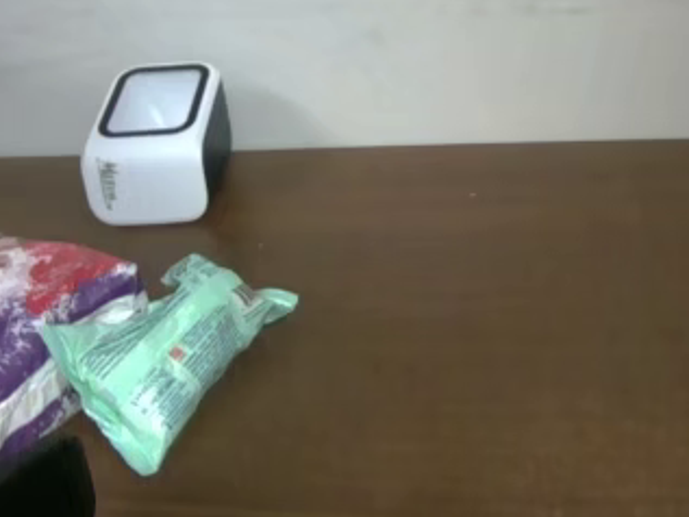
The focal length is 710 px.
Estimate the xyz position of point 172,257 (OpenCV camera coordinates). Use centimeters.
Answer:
(-11.8, -0.2, 51.5)

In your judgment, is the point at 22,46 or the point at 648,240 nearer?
the point at 648,240

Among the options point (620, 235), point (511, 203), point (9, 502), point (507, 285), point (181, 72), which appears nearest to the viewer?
point (9, 502)

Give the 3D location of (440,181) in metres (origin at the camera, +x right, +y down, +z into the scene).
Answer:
(0.079, -0.063, 0.568)

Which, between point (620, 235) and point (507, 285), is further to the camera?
point (620, 235)

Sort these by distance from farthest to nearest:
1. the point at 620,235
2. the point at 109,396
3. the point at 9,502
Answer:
the point at 620,235 > the point at 109,396 > the point at 9,502

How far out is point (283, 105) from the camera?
639 mm

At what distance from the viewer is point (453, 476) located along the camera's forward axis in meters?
0.31

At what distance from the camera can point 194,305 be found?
36.7 cm

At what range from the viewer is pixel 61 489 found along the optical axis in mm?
96

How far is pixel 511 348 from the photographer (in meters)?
0.38

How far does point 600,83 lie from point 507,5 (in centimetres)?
10.6

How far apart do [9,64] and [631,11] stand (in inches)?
21.50

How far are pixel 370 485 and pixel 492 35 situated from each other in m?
0.40

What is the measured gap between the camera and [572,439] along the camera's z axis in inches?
12.66

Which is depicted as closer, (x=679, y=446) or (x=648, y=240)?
(x=679, y=446)

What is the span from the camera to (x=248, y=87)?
0.64 meters

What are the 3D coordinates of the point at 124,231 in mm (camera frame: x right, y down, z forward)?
(-163, -22, 556)

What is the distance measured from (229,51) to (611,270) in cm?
37.8

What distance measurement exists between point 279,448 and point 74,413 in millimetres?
113

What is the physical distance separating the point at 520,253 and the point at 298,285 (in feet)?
0.48

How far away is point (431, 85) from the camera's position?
0.60 meters

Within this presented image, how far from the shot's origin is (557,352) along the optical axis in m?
0.37
